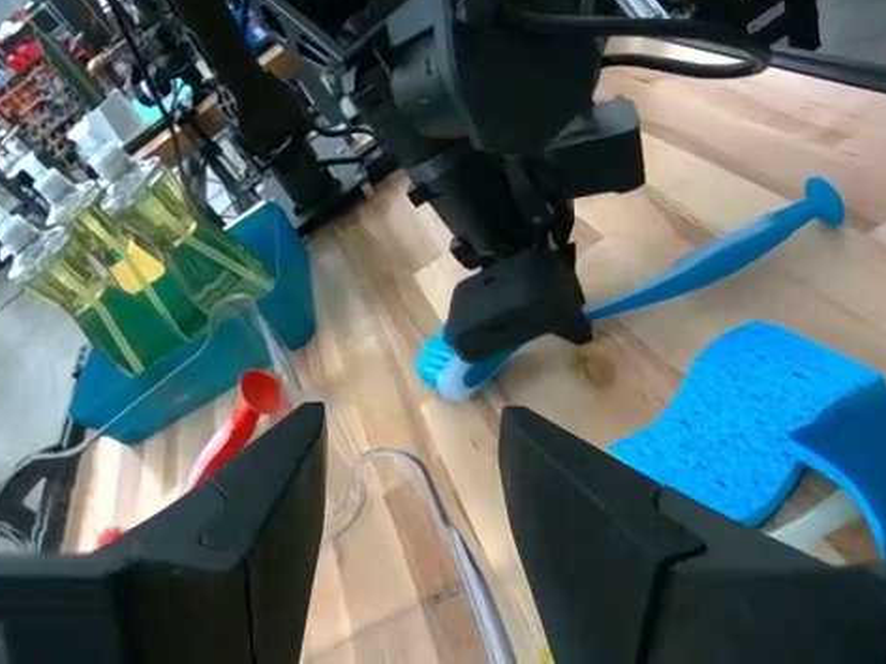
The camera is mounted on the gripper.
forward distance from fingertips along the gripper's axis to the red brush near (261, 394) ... 21.2 centimeters
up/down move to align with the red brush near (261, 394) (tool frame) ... 9.4 centimeters down
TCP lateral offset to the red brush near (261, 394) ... 7.1 centimeters left
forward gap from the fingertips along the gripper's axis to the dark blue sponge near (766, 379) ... 16.9 centimeters
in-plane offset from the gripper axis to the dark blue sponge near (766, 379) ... 18.1 centimeters right, 6.5 centimeters down
